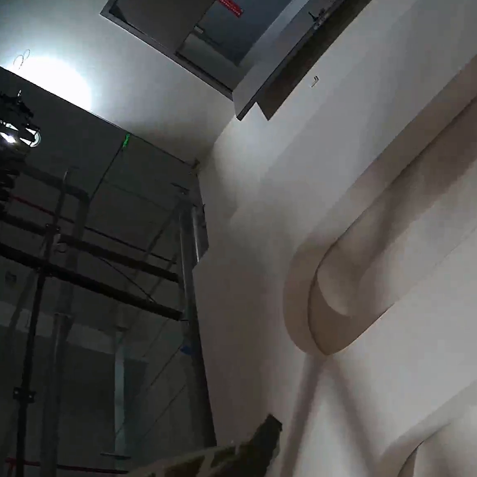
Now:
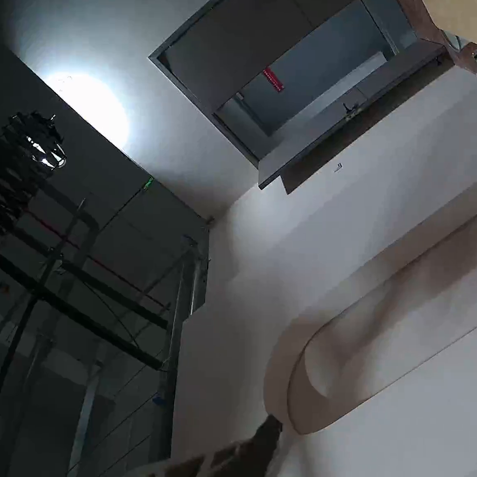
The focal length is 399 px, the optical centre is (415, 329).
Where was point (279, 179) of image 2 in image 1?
[256, 106]
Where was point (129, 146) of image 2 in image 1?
[99, 107]
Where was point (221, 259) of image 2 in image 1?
[215, 201]
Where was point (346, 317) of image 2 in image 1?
[353, 233]
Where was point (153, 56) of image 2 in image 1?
[105, 10]
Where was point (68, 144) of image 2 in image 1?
[39, 117]
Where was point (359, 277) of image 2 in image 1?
[357, 190]
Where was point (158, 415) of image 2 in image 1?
[189, 363]
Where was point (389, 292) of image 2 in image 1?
[390, 201]
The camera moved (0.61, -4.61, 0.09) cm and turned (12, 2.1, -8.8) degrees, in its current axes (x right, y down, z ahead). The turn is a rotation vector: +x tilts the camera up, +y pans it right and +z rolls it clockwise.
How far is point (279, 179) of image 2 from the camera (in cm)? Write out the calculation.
Same point in image 1: (256, 106)
Lens distortion: too large to triangulate
Estimated depth ≈ 397.0 cm
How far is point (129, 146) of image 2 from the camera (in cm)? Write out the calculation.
Same point in image 1: (99, 107)
Lens distortion: too large to triangulate
Estimated depth ≈ 350.7 cm
